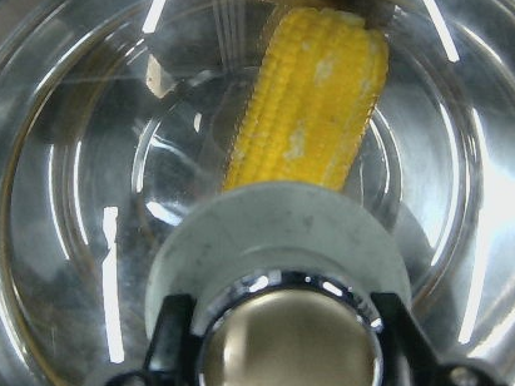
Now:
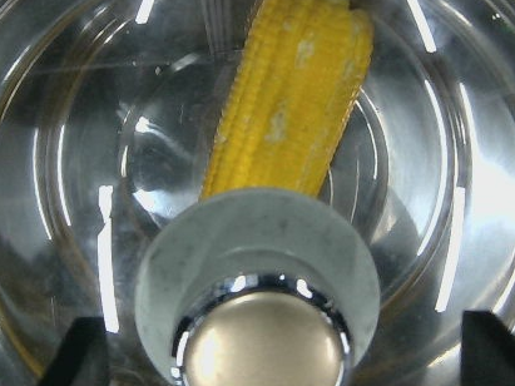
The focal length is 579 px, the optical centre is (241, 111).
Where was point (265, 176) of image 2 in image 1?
hidden
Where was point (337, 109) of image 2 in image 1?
[354, 127]
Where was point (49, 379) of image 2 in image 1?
on the gripper
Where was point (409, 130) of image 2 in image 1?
[420, 146]
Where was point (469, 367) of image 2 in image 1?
on the gripper
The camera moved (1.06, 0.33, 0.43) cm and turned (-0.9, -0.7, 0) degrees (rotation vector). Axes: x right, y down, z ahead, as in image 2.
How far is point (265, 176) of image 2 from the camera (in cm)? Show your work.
Match in image 1: hidden, so can't triangulate
Depth by eye ~ 23.3 cm
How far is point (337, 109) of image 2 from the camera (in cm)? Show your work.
Match in image 1: (354, 127)
Lens distortion: small
With the camera's turn undone = (354, 127) rotated by (0.9, 0.7, 0) degrees = (361, 118)
Parallax in x = 361 - 337 = 24 px
Pixels from centre = 361 - 241 = 120 px
Depth = (focal length * move right - pixels from centre * move ahead) / parallax = (579 * 1.06 - 120 * 0.43) / 24 = (613.74 - 51.6) / 24 = 562.14 / 24 = 23.4 cm
